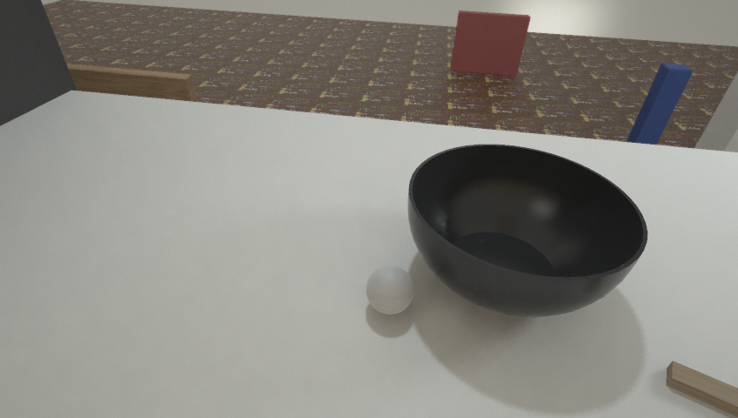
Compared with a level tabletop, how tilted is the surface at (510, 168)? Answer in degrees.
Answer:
around 80 degrees
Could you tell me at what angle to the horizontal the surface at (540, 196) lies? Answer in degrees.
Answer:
around 65 degrees
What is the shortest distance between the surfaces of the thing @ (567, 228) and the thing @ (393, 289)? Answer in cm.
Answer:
around 1.8 centimetres
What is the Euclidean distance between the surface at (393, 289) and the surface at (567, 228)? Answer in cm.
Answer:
around 21.1 centimetres
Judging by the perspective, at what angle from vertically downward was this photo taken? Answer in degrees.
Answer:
around 53 degrees
